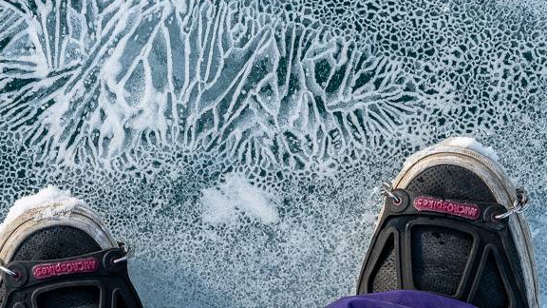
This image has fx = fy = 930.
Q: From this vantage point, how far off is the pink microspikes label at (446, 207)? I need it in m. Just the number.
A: 0.629
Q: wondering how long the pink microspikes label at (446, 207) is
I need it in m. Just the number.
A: 0.045
